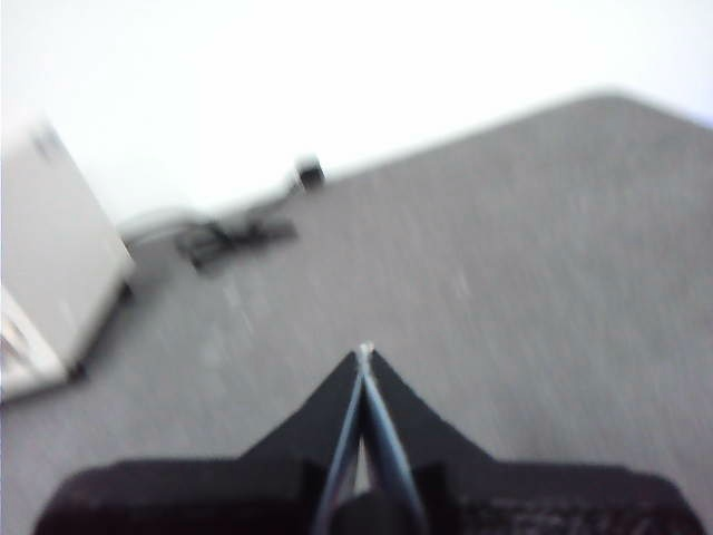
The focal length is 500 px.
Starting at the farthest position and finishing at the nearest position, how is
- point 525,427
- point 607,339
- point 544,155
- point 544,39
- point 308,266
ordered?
point 544,39
point 544,155
point 308,266
point 607,339
point 525,427

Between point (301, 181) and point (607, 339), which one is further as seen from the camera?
point (301, 181)

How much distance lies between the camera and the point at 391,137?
30.06 inches

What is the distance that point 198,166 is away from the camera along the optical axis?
0.751 metres

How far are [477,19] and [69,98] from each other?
22.18 inches

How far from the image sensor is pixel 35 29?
2.078ft

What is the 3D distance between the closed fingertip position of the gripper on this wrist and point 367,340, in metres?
0.285

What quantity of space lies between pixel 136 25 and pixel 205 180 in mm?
219

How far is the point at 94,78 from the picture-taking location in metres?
0.672

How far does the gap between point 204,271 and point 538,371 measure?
425mm

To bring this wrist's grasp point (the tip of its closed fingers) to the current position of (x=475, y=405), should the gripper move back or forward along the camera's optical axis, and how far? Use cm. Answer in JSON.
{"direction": "forward", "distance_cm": 19.4}

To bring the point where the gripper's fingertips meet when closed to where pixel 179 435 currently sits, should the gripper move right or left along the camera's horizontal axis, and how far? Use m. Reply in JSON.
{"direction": "left", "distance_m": 0.140}

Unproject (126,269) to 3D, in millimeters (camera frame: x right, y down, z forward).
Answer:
(-286, 4, 603)

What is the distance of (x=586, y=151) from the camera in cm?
61.1

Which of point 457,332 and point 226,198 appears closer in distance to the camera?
point 457,332

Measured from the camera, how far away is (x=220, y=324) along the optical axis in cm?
50.1

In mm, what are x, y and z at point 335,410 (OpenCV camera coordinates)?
(-6, 27, 95)

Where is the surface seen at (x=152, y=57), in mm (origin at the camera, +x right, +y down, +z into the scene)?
(-282, -276, 667)

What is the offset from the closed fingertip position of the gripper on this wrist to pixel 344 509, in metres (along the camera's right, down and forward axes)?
(-0.004, 0.019, -0.042)

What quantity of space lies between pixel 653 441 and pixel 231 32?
2.139 ft

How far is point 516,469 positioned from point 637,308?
35.3cm

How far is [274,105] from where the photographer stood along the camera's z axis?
0.718m

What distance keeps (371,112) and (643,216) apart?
1.359 feet

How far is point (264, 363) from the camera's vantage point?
0.427 meters

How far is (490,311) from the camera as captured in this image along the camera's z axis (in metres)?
0.403

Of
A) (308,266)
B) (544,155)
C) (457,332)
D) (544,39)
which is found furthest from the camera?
(544,39)

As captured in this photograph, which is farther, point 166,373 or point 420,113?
point 420,113
